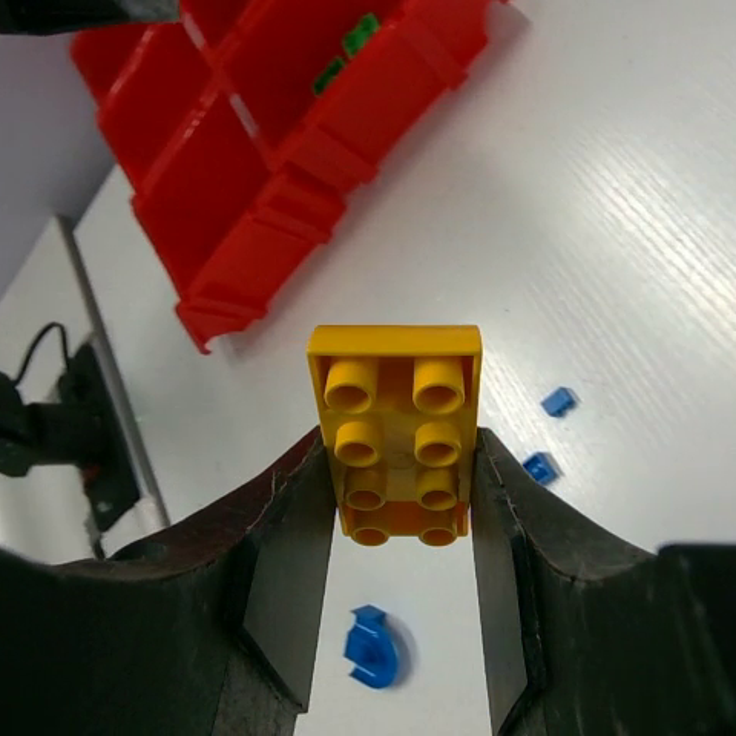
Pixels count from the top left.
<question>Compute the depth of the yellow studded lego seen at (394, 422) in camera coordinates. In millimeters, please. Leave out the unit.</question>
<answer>119</answer>
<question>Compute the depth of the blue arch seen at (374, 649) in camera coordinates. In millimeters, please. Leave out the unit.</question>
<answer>390</answer>
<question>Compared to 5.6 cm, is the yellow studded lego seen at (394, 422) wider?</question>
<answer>No.</answer>
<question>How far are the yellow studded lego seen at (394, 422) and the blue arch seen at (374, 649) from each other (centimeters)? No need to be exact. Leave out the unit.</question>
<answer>32</answer>
